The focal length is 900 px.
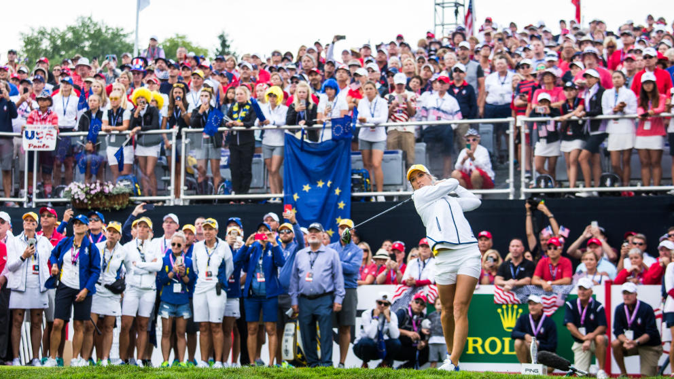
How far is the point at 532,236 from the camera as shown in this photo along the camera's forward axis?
1540cm

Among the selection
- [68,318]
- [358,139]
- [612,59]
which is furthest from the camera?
[612,59]

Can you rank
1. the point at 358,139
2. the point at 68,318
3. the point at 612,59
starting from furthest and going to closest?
the point at 612,59, the point at 358,139, the point at 68,318

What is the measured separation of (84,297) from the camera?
1330 cm

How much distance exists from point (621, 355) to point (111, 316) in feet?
25.1

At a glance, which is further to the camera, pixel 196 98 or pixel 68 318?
pixel 196 98

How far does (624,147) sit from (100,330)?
354 inches

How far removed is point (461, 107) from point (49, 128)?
8162mm

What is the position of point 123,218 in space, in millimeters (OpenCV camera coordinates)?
(-4236, 572, 17766)

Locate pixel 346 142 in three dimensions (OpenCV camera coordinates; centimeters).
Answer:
(18, -86, 1638)

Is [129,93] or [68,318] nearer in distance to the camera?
[68,318]

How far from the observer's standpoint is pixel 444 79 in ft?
55.3

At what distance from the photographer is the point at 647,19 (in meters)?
25.1

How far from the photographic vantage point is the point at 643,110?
49.0 ft

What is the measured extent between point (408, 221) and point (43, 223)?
6.40m

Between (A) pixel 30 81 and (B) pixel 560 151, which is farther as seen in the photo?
(A) pixel 30 81

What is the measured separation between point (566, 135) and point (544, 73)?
5.32 ft

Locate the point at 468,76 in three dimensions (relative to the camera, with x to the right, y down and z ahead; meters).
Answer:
(2.77, -2.39, 18.91)

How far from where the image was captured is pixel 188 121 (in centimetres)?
1745

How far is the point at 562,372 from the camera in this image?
1282 centimetres

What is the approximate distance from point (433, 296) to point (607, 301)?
2674mm

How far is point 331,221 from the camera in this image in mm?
16422

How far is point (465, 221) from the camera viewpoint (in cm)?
965
